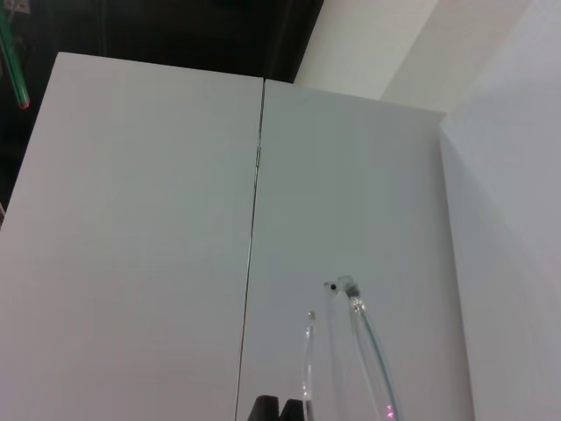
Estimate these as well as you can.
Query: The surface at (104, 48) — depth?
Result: 353.3 centimetres
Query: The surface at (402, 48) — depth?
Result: 156.7 centimetres
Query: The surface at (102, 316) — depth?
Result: 77.1 centimetres
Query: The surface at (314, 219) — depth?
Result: 93.0 centimetres
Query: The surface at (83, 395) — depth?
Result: 71.9 centimetres
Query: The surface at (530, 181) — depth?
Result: 76.8 centimetres
